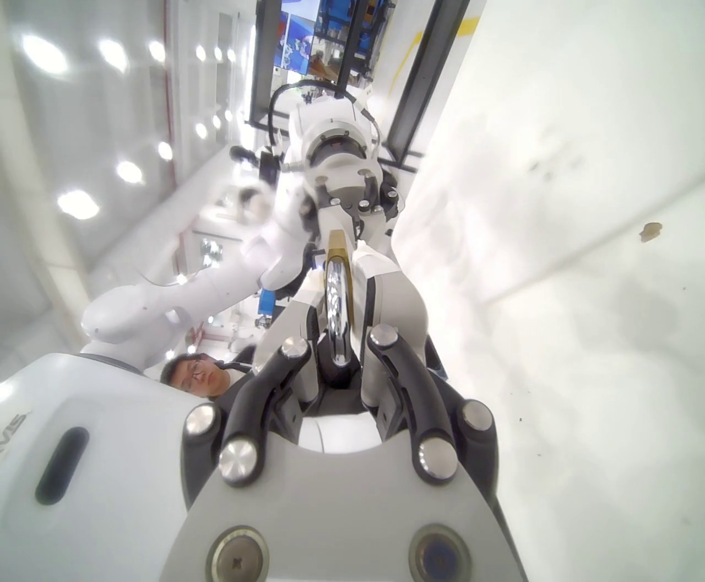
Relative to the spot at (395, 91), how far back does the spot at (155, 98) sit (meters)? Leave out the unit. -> 0.63
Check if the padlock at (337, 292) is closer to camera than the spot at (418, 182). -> yes
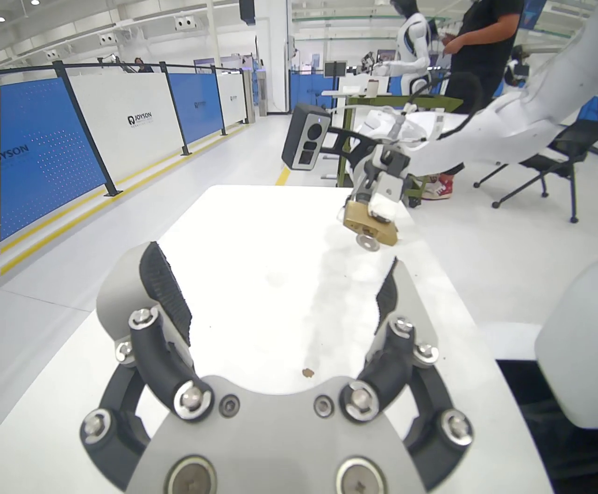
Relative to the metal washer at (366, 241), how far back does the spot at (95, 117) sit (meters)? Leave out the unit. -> 1.76
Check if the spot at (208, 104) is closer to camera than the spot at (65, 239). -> no
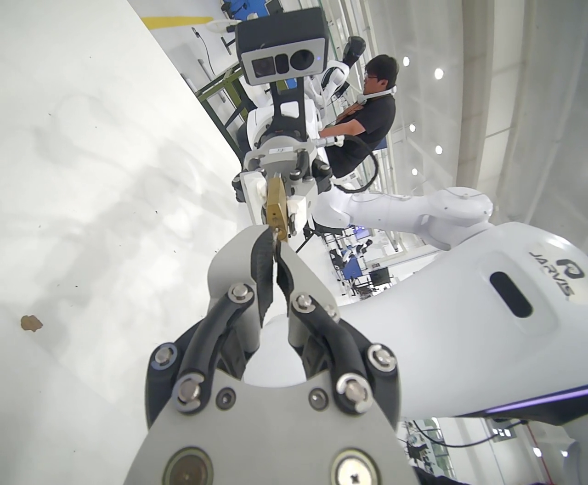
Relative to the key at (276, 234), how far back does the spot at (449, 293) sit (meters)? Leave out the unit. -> 0.20
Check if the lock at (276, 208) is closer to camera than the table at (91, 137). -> yes
